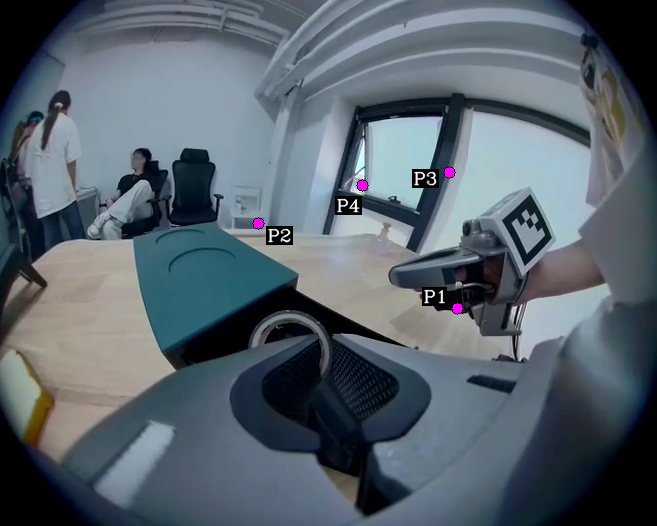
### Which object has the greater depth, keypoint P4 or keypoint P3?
keypoint P4

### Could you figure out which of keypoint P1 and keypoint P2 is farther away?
keypoint P2

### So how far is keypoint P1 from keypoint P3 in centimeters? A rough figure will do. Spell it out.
one hundred one centimetres

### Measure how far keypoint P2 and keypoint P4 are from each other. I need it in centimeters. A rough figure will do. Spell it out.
one hundred sixty-nine centimetres

